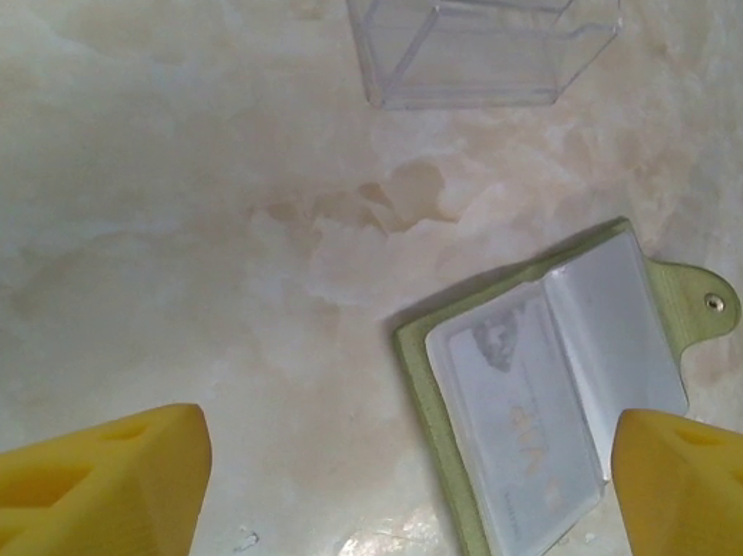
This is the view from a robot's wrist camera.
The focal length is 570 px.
Q: Does hugging the left side of the frame give more or less clearance from the credit card seen at <519, 419> than hugging the right side?
A: less
B: more
A: B
Q: Scanning the image right to left, which of the small shiny metal stud seen at <713, 303> or the credit card seen at <519, 419> would the arm reach last?
A: the credit card
B: the small shiny metal stud
A: A
